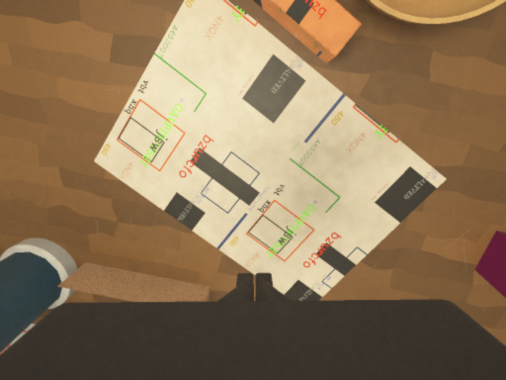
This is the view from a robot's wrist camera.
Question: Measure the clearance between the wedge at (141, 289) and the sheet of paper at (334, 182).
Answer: 0.05 metres.

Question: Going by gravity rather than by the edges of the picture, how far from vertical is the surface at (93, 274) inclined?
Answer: 0°.

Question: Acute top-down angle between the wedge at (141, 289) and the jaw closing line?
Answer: 10°.

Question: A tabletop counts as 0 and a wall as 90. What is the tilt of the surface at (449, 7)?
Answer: 65°.

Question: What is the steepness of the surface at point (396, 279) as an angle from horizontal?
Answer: 0°.

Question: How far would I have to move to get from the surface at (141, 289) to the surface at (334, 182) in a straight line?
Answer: 0.24 metres.

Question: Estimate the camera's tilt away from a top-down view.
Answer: 19°.

